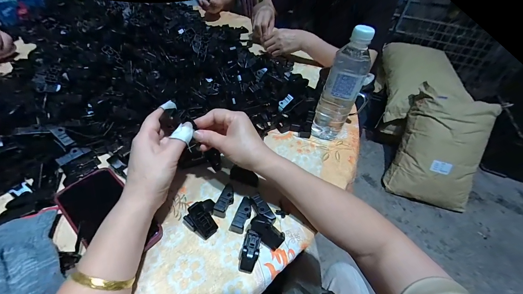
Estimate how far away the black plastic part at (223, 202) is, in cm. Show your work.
Edge pixels: (232, 184), (215, 215)
Actual size ≈ 5.3 cm
Size in pixels = √((232 − 215)² + (215 − 184)²) = 35 px
Focal length ≈ 220 px
Depth = focal length × actual size ÷ size in pixels = 220 × 5.3 ÷ 35 = 33.3 cm
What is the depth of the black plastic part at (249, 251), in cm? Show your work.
Edge pixels: (255, 232), (244, 272)
Actual size ≈ 5.5 cm
Size in pixels = √((255 − 244)² + (272 − 232)²) = 41 px
Depth = focal length × actual size ÷ size in pixels = 220 × 5.5 ÷ 41 = 29.5 cm
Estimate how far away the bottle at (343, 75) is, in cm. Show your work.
Edge pixels: (365, 25), (323, 139)
Actual size ≈ 22.5 cm
Size in pixels = √((365 − 323)² + (139 − 25)²) = 121 px
Depth = focal length × actual size ÷ size in pixels = 220 × 22.5 ÷ 121 = 40.9 cm
